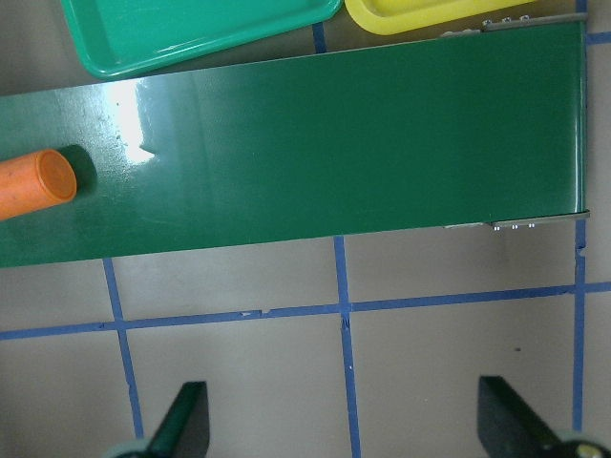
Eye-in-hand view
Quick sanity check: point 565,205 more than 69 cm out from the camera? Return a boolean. false
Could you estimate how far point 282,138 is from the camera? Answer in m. 0.368 m
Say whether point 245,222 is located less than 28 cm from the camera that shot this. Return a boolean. false
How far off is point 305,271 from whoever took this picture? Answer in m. 0.462 m
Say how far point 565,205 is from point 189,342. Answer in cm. 39.0 cm
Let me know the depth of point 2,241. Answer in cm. 39.8 cm
